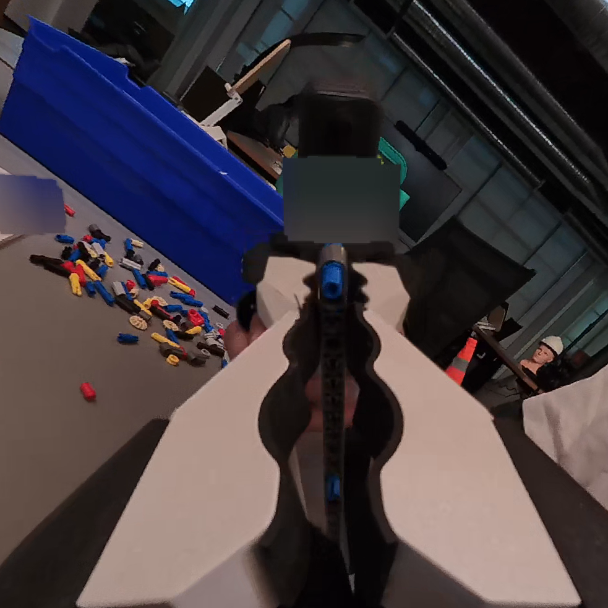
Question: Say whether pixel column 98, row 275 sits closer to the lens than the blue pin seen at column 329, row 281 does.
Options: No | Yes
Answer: No

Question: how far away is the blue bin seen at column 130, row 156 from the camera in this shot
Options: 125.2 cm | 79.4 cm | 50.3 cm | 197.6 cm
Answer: 50.3 cm

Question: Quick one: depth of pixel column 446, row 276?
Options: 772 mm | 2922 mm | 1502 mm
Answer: 1502 mm

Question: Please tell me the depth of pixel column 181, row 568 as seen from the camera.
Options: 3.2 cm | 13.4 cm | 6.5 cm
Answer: 6.5 cm

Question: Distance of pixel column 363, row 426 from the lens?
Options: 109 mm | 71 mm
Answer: 109 mm

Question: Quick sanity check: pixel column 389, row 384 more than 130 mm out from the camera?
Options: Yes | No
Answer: No

